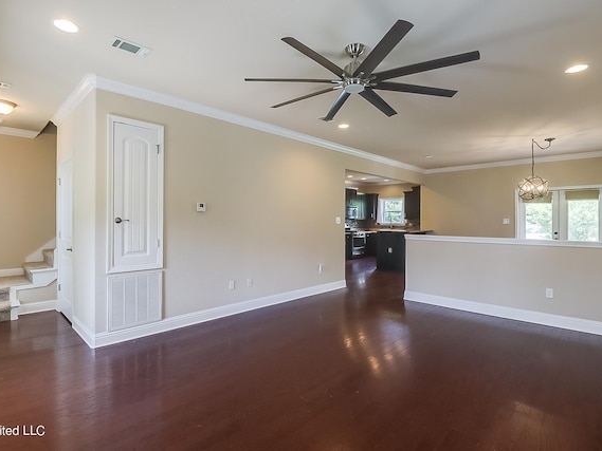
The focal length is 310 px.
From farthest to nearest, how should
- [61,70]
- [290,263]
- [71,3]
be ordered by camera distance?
[290,263]
[61,70]
[71,3]

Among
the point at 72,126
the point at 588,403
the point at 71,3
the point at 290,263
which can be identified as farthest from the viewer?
the point at 290,263

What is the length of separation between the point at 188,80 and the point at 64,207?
2.83 meters

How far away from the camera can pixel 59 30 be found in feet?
7.51

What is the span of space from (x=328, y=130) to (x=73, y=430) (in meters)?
4.56

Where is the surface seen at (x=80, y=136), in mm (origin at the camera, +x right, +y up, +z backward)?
(-2561, 1032, -3547)

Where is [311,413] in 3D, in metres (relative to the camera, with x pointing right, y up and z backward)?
(0.07, -1.32, -2.20)

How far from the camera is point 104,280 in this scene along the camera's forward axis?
3236mm

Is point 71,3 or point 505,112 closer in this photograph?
point 71,3

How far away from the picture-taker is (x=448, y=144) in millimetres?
5956

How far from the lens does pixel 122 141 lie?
332cm

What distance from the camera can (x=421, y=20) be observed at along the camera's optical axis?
7.35ft

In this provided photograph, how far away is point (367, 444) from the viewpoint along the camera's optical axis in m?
1.91

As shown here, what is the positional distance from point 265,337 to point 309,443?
1.73m

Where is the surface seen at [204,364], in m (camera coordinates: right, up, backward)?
(-0.90, -1.30, -2.88)

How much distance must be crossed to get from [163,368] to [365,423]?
1821 mm

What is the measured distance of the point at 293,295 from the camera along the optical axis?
5.20 m

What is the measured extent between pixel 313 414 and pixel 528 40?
3.26 m

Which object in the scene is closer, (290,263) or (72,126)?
(72,126)

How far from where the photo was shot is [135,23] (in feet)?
7.36

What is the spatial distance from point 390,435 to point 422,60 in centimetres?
297

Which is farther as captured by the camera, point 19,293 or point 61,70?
point 19,293

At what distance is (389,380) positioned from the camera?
8.73ft
